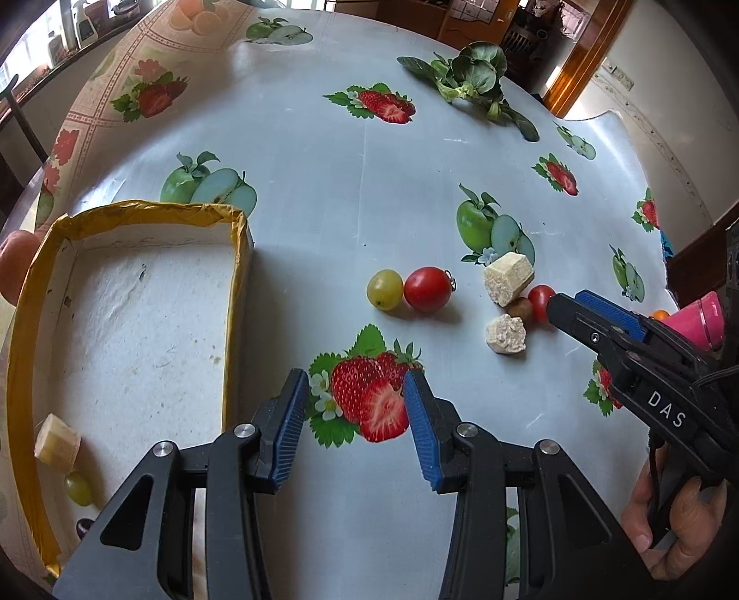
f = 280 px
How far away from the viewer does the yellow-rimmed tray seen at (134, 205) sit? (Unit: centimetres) 14.7 centimetres.
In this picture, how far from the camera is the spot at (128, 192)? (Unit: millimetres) 184 millimetres.
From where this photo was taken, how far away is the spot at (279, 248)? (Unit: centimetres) 19.4 centimetres.
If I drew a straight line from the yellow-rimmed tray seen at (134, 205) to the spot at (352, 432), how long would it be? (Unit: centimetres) 21.3 centimetres.
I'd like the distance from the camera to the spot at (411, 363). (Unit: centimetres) 18.3 centimetres.
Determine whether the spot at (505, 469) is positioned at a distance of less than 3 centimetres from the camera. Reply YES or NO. NO.
